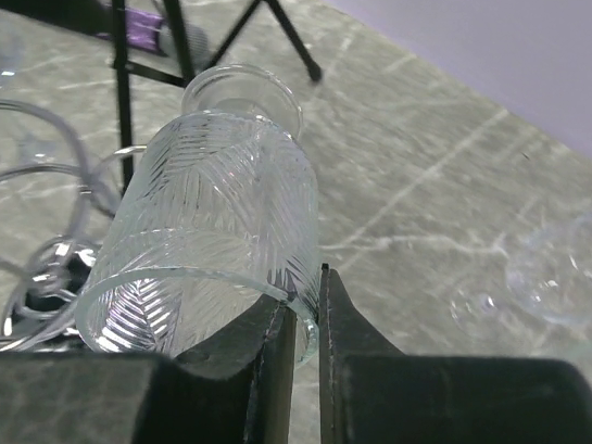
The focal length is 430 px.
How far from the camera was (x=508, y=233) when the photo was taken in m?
0.50

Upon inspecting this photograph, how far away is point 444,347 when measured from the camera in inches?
17.30

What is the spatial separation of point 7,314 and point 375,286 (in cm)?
36.5

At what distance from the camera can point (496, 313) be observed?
457mm

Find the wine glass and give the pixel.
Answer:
[202,249]

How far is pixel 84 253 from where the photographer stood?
1.443 ft

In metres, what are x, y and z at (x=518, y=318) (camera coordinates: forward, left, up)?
(0.457, -0.248, -0.108)

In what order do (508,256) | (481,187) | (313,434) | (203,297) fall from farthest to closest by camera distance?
(481,187)
(508,256)
(203,297)
(313,434)

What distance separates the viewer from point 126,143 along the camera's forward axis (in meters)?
0.42

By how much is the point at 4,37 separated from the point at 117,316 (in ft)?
1.91

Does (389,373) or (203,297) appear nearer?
(389,373)

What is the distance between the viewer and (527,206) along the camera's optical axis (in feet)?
1.68

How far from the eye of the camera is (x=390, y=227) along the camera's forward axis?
1.603ft

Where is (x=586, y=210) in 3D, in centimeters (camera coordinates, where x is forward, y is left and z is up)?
(51.6, -36.9, 1.5)

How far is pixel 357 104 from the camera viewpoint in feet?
1.82

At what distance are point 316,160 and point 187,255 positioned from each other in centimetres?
42.0

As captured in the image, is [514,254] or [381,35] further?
[381,35]

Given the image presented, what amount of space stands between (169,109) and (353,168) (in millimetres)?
235
